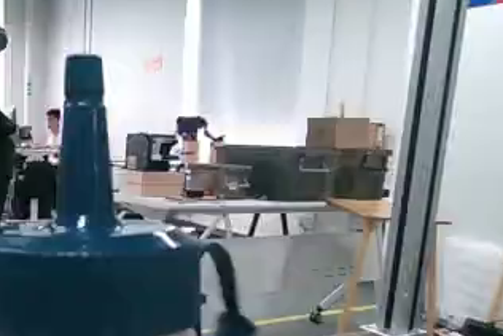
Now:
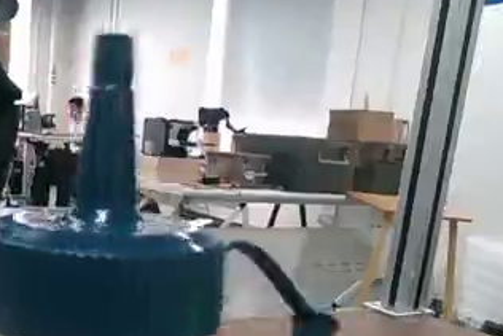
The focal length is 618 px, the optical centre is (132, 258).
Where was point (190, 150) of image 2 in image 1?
[172, 164]
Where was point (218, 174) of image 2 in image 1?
[202, 186]
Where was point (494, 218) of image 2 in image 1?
[472, 218]
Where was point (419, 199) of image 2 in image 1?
[410, 226]
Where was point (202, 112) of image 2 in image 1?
[181, 121]
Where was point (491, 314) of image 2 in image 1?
[471, 312]
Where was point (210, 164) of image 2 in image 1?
[193, 177]
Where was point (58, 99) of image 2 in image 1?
[34, 111]
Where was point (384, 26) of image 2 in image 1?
[355, 31]
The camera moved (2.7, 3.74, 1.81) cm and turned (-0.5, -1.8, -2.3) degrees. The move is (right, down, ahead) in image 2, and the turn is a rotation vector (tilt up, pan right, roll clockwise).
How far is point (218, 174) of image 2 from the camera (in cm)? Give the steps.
Match in image 1: (202, 186)
Lens distortion: small
Without the rotation = (202, 186) rotated by (0.5, 1.8, 2.3) degrees = (225, 183)
Shift in y = 183 - 174 = 9 px, too small to triangulate
Depth by eye ≈ 244.6 cm
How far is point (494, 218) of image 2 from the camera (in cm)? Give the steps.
Match in image 1: (472, 218)
Lens distortion: small
Without the rotation = (472, 218) rotated by (0.5, 1.8, 2.3) degrees = (499, 226)
Shift in y = 226 - 218 = 8 px, too small to triangulate
Depth by eye ≈ 324.0 cm
